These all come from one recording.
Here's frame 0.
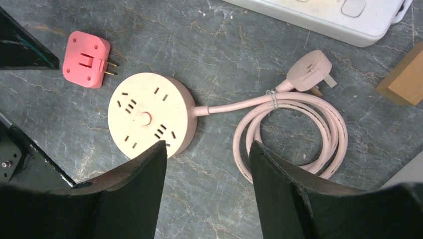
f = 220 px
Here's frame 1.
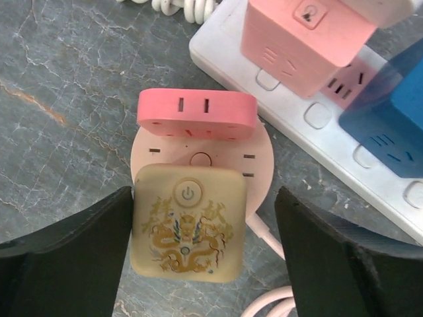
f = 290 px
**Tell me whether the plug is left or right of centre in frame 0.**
left

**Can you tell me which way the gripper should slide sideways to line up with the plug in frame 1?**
right

